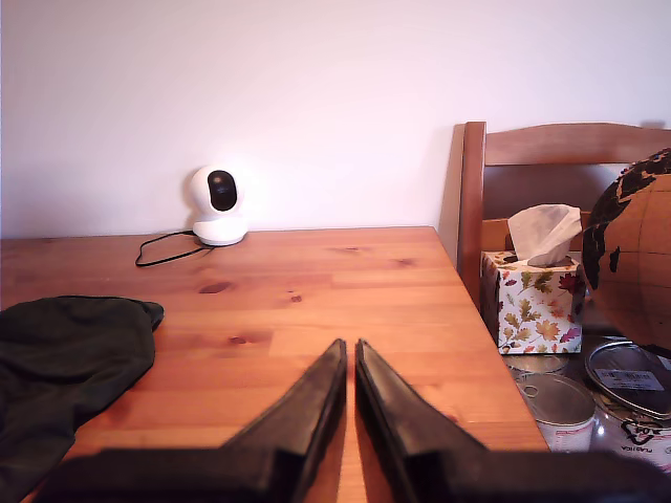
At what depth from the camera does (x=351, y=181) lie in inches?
30.68

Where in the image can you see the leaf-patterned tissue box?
[534, 299]

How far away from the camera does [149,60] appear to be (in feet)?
2.294

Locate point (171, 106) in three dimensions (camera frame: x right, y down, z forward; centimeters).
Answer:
(-25.7, -22.0, 72.4)

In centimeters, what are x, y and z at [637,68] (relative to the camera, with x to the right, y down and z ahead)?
(45.0, -27.9, 72.7)

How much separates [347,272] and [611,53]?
51.8cm

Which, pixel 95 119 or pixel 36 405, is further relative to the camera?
pixel 95 119

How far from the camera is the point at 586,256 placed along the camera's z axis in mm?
596

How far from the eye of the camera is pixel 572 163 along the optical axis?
753 millimetres

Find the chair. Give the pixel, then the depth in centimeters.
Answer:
(566, 147), 74.4 centimeters

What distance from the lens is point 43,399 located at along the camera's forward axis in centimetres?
38.8

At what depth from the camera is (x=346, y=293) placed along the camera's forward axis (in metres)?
0.583

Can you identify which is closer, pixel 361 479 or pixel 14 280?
pixel 361 479

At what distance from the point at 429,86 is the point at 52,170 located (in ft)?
1.970

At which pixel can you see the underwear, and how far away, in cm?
[63,367], 43.0 cm

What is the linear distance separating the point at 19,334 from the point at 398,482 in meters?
0.513

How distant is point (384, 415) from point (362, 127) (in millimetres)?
696

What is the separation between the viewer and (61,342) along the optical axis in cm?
46.8

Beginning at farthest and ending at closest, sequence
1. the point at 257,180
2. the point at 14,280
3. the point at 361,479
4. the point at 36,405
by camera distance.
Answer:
the point at 257,180 > the point at 14,280 > the point at 36,405 > the point at 361,479

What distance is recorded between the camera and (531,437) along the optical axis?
34.8 centimetres
